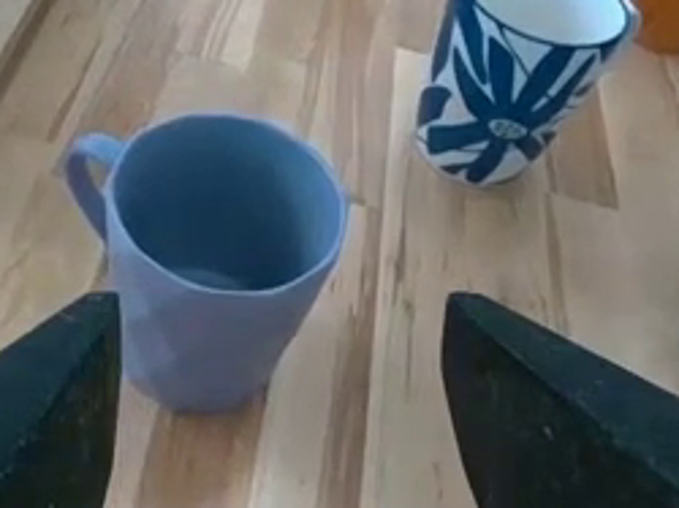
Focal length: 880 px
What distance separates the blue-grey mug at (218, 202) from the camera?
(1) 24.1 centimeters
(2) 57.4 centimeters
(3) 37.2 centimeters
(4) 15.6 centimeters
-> 3
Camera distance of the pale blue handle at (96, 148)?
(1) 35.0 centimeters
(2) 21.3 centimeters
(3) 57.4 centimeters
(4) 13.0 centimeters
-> 1
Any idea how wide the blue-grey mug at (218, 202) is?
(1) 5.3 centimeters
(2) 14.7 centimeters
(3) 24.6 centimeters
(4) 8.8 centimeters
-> 4
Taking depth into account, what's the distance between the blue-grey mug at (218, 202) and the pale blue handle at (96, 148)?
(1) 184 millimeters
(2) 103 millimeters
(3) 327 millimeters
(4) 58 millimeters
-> 4
